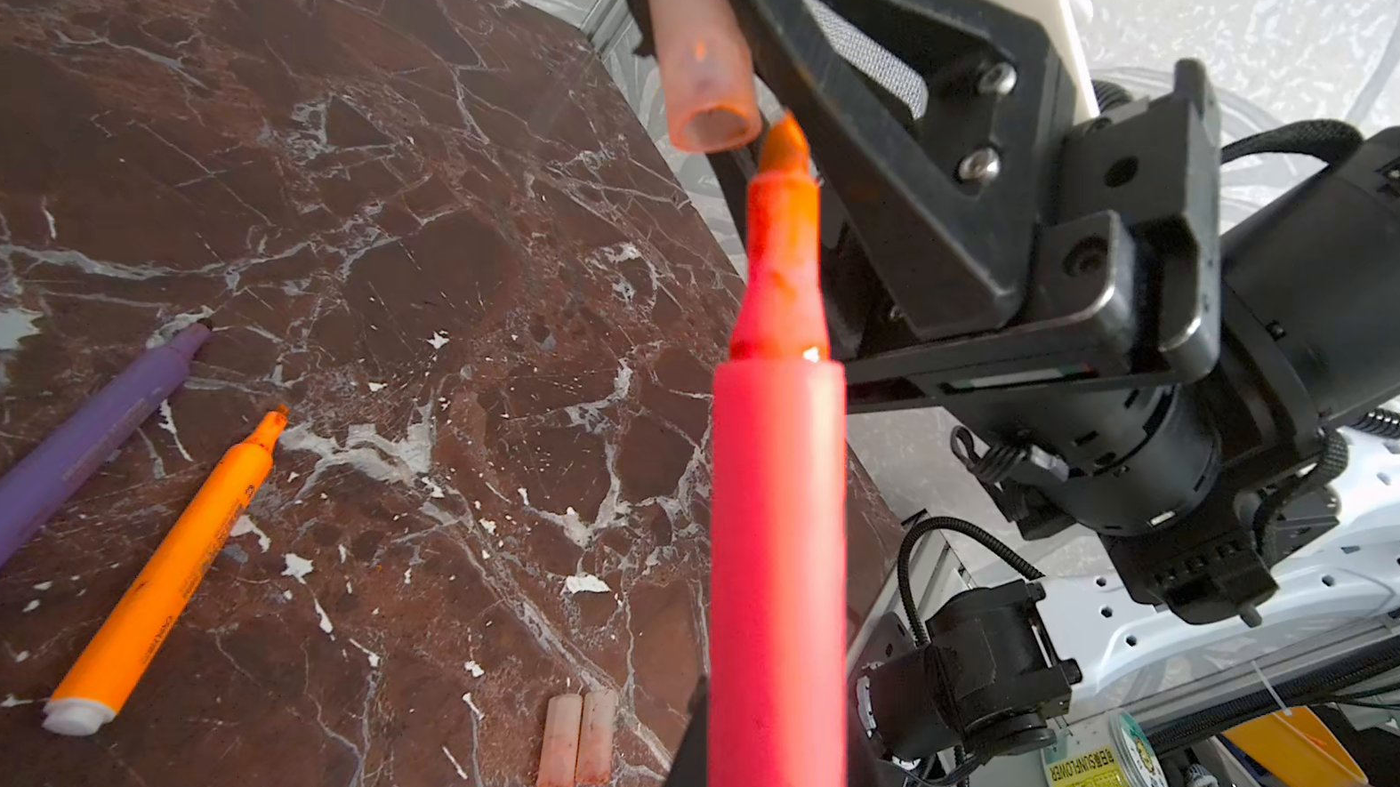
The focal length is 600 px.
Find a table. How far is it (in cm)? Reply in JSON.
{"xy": [390, 231], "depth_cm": 36.4}
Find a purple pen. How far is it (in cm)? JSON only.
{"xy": [65, 453], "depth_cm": 20.2}
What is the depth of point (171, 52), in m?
0.32
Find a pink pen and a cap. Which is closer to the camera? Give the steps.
Pink pen: at (776, 553), depth ≈ 6.1 cm
Cap: at (703, 55), depth ≈ 9.2 cm
Comparison: 6.1 < 9.2
Answer: pink pen
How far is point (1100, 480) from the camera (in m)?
0.17
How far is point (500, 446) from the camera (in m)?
0.34
